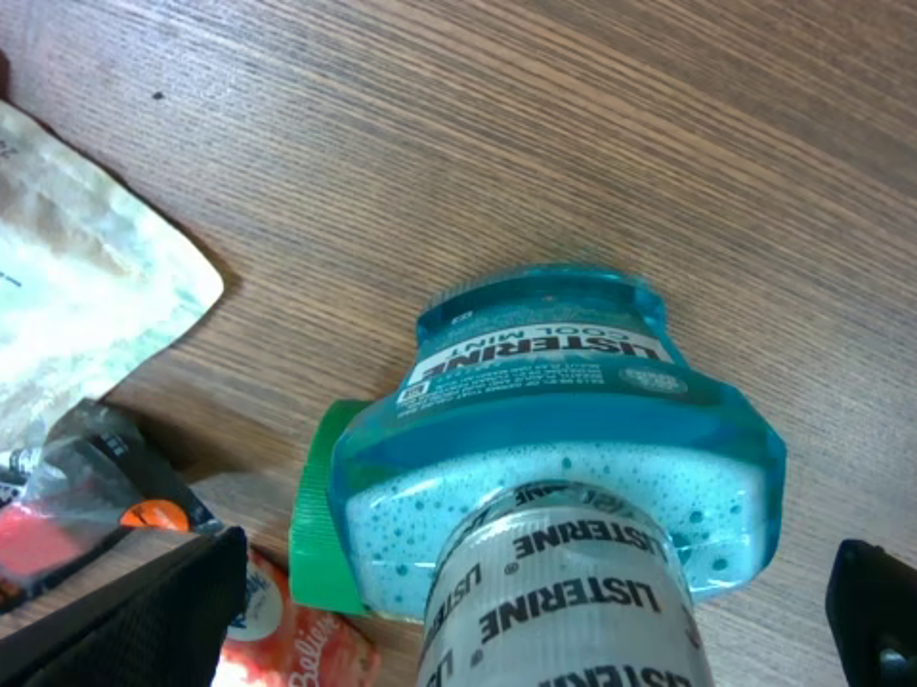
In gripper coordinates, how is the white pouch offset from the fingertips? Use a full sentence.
Using the gripper's own axes, the move from the fingertips to the white pouch is 5.9 in to the left, 0.2 in up and 4.5 in forward.
